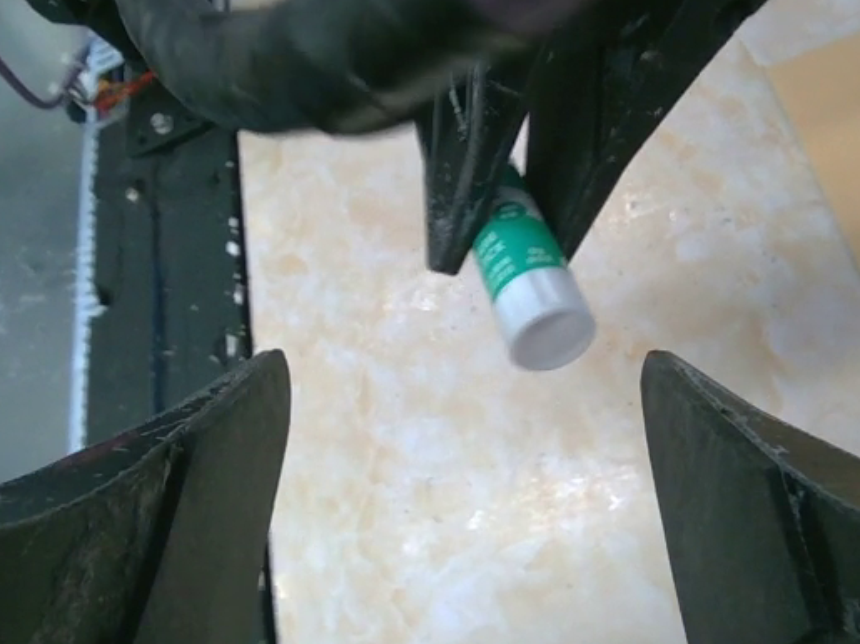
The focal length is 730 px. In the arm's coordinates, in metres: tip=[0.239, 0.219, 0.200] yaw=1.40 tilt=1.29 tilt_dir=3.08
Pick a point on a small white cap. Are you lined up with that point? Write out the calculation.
Small white cap: at (541, 307)
Spot straight below the gripper: (616, 479)
Error right in the picture ≈ 0.016 m, ignoring height (the point only appears left of the landing spot because of the viewpoint)
Error up in the picture ≈ 0.011 m
Picture right, in the arm's axes = (cos(yaw), sin(yaw)) = (cos(1.40), sin(1.40)) = (0.170, 0.985)
Picture up, in the arm's axes = (-sin(yaw), cos(yaw)) = (-0.985, 0.170)
Move = error right · picture right + error up · picture up = 0.016 · (0.170, 0.985) + 0.011 · (-0.985, 0.170) = (-0.008, 0.018) m
Target = tip + move = (0.239, 0.219) + (-0.008, 0.018) = (0.231, 0.237) m
Distance to move = √((-0.008)² + 0.018²) = 0.01970 m
Lined up (within 0.02 m)? 0.01970 < 0.02, so yes
